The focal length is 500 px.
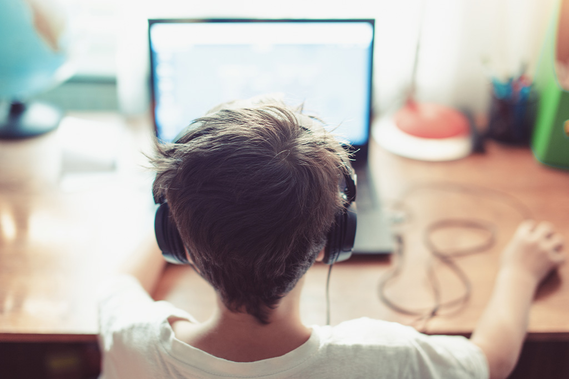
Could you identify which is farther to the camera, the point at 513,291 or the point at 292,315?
the point at 513,291

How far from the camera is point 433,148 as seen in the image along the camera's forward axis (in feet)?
3.98

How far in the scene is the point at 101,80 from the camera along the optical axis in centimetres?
142

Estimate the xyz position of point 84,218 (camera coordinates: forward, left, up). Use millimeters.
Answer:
(1001, 403, -59)

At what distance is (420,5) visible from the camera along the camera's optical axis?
45.7 inches

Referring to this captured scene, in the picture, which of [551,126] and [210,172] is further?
[551,126]

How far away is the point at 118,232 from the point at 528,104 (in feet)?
3.29

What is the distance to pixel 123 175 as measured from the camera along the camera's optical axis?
113cm

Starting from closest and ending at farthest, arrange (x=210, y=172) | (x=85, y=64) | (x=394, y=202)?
(x=210, y=172), (x=394, y=202), (x=85, y=64)

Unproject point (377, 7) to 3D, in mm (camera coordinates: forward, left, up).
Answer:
(1227, -229, 450)

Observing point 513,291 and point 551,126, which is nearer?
point 513,291

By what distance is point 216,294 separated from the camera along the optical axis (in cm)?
64

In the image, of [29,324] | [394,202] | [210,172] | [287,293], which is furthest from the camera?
[394,202]

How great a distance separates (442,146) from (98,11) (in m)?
1.02

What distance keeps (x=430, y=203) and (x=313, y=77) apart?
14.4 inches

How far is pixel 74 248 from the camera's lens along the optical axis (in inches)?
36.4

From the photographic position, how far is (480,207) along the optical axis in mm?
1048

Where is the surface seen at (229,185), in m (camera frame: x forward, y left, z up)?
(0.53, 0.06, 0.00)

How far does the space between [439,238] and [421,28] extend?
0.51m

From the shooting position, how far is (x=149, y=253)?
2.87 feet

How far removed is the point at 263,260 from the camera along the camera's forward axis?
57 cm

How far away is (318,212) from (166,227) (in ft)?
0.74

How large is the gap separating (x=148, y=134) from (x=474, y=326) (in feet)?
2.84
